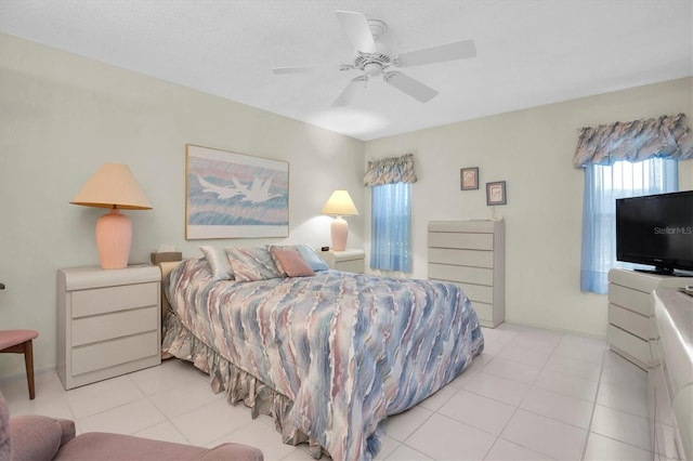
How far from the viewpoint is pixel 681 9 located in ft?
6.72

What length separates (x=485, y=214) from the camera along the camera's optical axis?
13.5ft

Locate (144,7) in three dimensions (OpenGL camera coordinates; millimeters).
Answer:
(-1254, 1389, -2066)

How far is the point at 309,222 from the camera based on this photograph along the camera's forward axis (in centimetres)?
447

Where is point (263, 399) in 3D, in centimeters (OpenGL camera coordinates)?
(-50, -102, -199)

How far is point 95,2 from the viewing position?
6.68ft

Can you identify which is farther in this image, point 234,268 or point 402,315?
point 234,268

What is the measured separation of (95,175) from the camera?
8.11ft

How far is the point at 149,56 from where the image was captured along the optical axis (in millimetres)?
2680

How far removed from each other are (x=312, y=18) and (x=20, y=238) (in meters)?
2.60

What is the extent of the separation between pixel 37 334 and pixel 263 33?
8.23ft

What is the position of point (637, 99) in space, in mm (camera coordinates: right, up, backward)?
(2785, 1260, -3188)

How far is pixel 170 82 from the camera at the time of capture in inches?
124

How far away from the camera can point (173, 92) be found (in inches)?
125

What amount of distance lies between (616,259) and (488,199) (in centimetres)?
141

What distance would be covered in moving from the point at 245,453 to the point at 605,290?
373 cm

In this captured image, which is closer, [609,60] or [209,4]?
[209,4]

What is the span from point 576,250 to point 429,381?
2407 mm

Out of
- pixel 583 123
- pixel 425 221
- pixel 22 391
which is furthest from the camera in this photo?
pixel 425 221

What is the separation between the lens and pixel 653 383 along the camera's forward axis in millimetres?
1262

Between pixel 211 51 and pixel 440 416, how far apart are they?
305 centimetres

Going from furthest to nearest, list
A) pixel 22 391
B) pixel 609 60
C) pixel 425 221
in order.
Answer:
pixel 425 221 > pixel 609 60 > pixel 22 391
